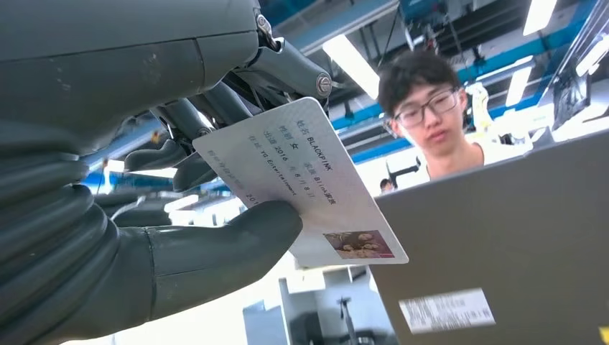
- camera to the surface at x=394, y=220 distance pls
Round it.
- It's 0.24 metres away.
